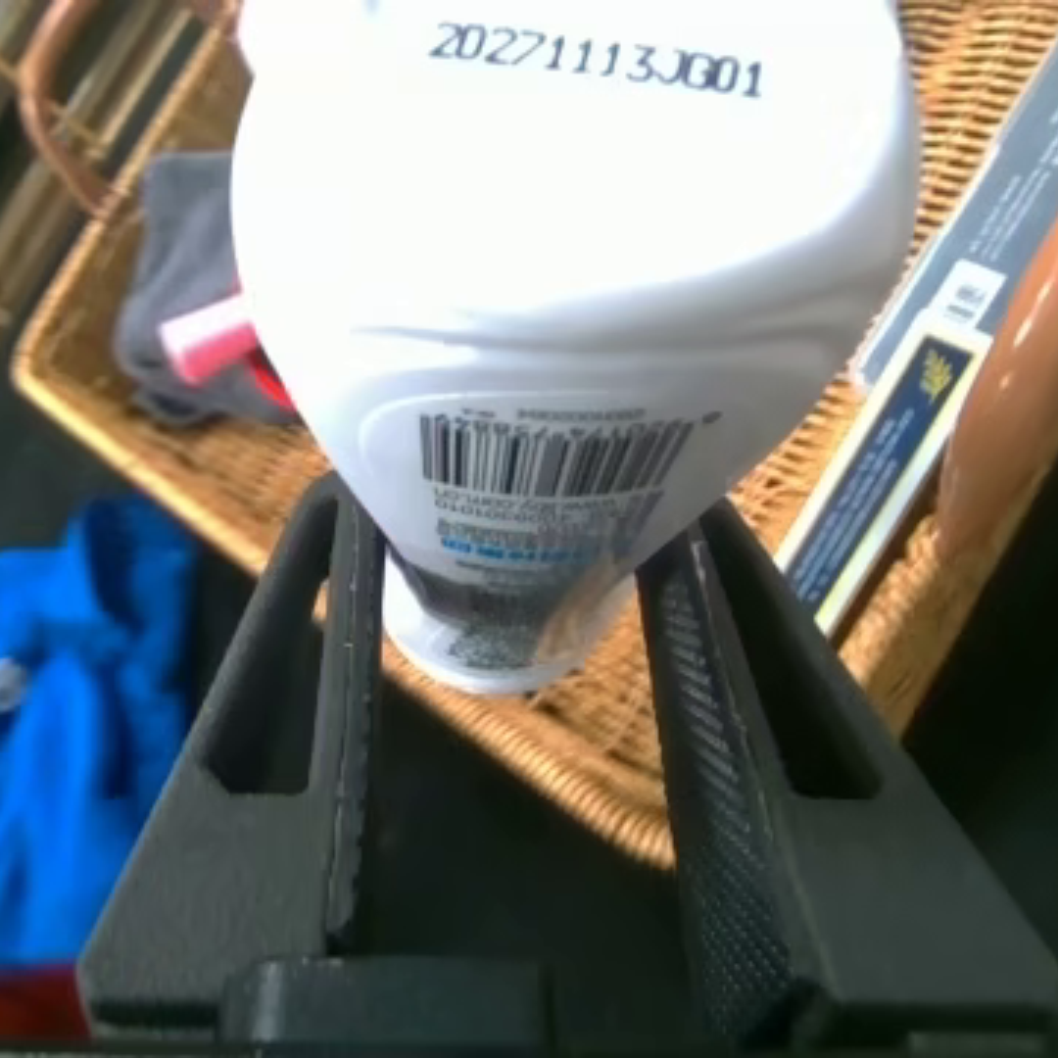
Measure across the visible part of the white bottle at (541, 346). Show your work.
True size ≈ 3.7 cm
Opposite edges: (268, 346), (850, 346)
Apparent size = 850 - 268 = 582 px
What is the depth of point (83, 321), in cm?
45.0
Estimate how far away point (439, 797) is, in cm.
32.4
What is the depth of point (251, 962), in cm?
6.4
